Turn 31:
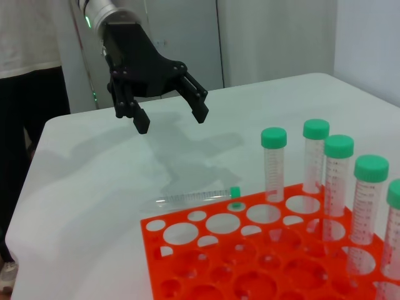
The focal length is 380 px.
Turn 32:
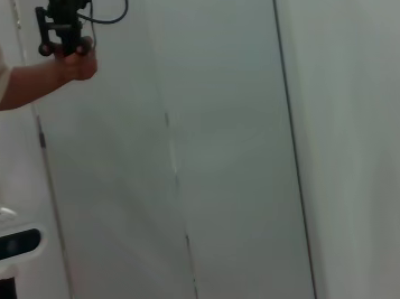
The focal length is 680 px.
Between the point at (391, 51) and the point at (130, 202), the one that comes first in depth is the point at (391, 51).
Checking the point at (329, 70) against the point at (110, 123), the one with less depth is the point at (329, 70).
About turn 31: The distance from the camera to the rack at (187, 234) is 39.8 centimetres.
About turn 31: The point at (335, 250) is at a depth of 29.6 centimetres.
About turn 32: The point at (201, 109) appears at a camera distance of 182.0 centimetres.
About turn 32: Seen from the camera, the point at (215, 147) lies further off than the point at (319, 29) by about 34.7 centimetres.
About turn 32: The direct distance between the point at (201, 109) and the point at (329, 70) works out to 45.2 centimetres.
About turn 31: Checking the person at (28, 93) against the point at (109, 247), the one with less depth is the point at (109, 247).
